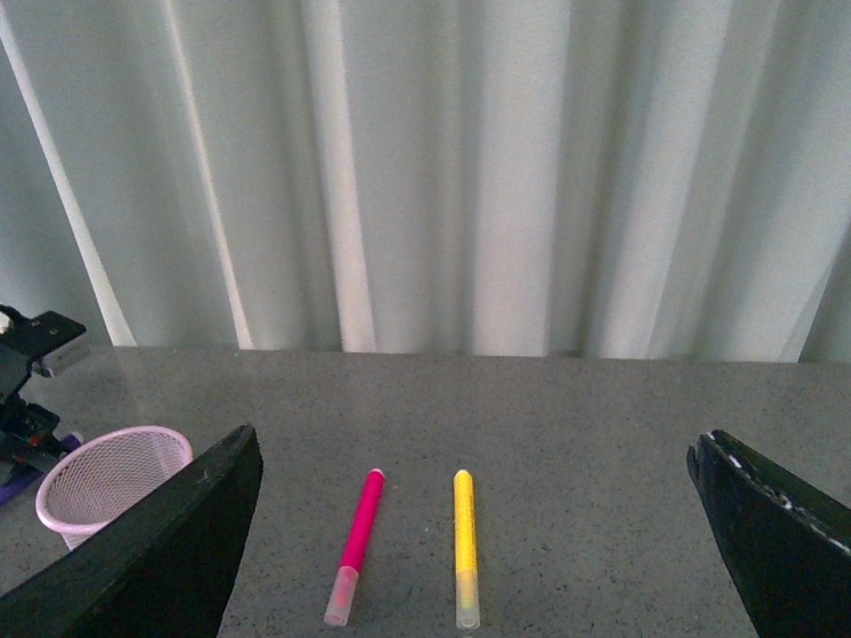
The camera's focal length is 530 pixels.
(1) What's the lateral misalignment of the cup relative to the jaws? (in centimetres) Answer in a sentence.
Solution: To line the gripper up with the cup, it needs to move 21.7 centimeters to the left.
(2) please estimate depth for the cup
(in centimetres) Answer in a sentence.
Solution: From the lens, the cup is about 34.5 centimeters away.
